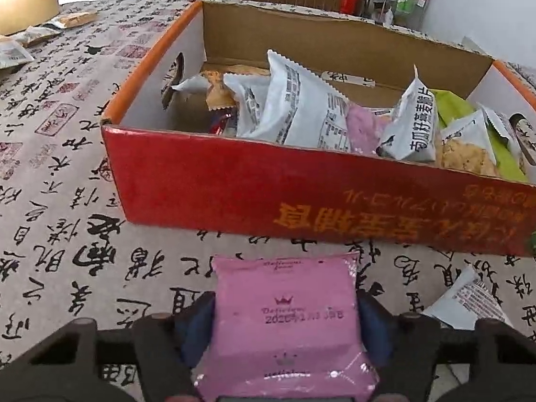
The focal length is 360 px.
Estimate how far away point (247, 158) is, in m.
0.156
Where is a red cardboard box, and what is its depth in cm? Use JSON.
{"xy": [342, 198], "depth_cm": 17.6}
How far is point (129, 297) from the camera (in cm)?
16.6
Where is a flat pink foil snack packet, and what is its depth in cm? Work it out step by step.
Pixel: (287, 323)
Opposite edges: (212, 326), (360, 330)
Apparent span = sqrt((360 - 212)^2 + (330 - 326)^2) = 148 px
Physical span: about 5.3 cm
Distance from the camera = focal length * physical span / apparent span = 360 * 5.3 / 148 = 12.9 cm
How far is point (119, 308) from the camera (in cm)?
16.1
